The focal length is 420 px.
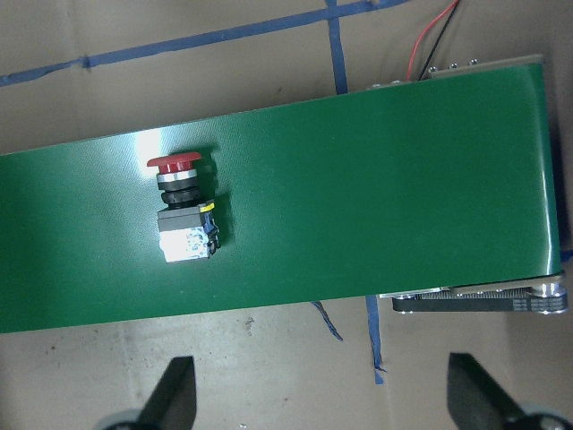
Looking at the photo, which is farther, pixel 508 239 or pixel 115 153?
pixel 115 153

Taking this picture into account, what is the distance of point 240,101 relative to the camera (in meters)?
0.383

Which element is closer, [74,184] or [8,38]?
[74,184]

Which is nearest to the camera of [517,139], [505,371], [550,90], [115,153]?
[517,139]

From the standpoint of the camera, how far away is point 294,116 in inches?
12.18

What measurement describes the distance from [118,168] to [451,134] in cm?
25.5

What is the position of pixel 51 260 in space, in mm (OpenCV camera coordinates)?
(-197, 38, 345)

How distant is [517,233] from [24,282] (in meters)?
0.392

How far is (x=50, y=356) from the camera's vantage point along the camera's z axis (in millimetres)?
436

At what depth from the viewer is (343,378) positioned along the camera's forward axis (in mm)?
402

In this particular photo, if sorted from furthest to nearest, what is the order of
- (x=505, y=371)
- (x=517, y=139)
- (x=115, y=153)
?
(x=505, y=371)
(x=115, y=153)
(x=517, y=139)

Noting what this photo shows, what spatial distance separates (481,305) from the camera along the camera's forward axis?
1.040ft

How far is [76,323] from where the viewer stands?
1.135 feet

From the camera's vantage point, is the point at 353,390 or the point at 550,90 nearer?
the point at 550,90

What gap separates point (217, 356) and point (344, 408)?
13.4 cm

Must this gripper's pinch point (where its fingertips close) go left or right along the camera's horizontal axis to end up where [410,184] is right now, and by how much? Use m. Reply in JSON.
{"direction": "right", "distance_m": 0.078}

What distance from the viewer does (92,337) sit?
428 mm

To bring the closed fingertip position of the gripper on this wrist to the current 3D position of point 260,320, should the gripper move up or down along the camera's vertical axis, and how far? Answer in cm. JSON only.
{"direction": "down", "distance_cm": 4.5}

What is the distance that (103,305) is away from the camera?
342 millimetres

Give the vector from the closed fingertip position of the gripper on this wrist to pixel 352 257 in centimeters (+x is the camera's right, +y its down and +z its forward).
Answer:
(3.6, -2.6, 15.4)

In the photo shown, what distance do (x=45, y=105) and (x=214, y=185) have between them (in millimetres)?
215

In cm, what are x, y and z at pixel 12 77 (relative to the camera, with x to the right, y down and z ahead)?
(-27.1, -13.5, 40.7)

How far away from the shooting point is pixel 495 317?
380 mm

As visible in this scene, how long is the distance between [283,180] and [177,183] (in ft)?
0.258

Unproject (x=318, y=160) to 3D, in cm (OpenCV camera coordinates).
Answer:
(2.2, -4.1, 31.1)

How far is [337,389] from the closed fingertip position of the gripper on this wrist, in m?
0.270

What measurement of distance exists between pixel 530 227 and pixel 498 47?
0.162m
